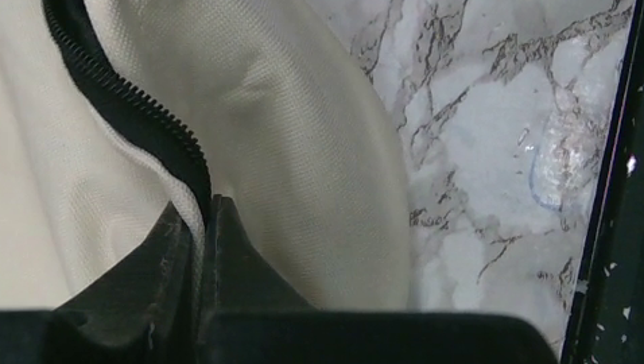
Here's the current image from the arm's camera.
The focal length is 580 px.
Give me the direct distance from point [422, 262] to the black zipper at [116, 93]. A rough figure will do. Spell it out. one hundred twenty-seven millimetres
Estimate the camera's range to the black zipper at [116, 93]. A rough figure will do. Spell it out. one hundred thirty-four millimetres
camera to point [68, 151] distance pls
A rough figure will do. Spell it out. one hundred fifty-eight millimetres
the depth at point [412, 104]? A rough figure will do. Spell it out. two hundred twenty-two millimetres
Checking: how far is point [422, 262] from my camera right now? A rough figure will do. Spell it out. two hundred sixteen millimetres
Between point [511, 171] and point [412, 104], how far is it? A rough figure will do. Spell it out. forty-one millimetres
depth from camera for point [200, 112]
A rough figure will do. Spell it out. one hundred sixty-one millimetres
